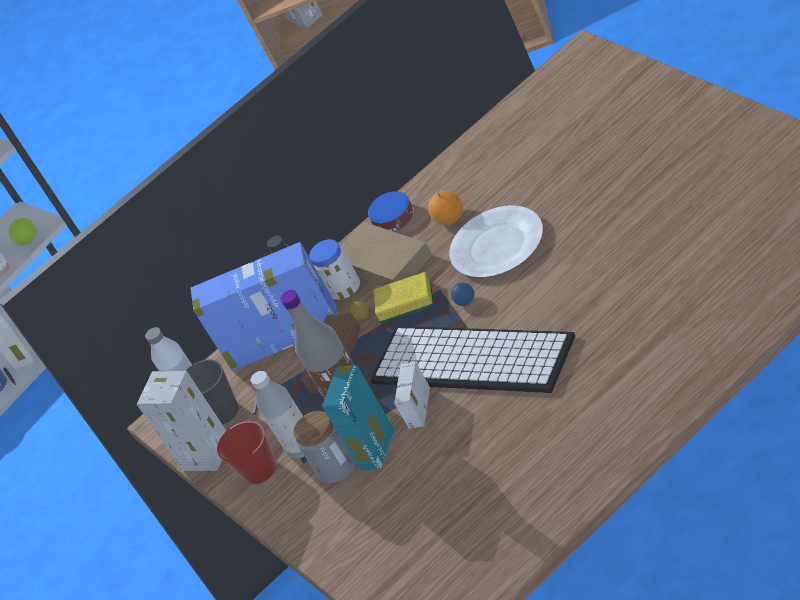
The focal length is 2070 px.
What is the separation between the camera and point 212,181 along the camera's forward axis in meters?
4.13

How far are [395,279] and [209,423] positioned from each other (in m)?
0.45

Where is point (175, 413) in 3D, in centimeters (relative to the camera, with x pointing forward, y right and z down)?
(360.2, -39.0, 19.7)

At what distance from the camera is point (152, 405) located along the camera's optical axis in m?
3.60

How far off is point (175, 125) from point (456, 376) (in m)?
2.63

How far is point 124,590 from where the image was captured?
480.4 cm

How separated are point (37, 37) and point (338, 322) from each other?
126.85 inches

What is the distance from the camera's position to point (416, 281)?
12.500ft

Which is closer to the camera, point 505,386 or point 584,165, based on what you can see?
point 505,386

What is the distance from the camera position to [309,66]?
4.17 metres

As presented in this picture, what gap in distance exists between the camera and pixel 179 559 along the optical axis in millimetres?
4806

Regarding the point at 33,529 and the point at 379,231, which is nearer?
the point at 379,231

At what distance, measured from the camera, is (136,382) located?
420.8 cm

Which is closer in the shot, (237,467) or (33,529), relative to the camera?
(237,467)

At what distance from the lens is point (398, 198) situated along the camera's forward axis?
13.094 ft

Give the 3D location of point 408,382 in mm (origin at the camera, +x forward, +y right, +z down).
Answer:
(3570, 15, 142)

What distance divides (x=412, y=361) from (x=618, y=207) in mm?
480
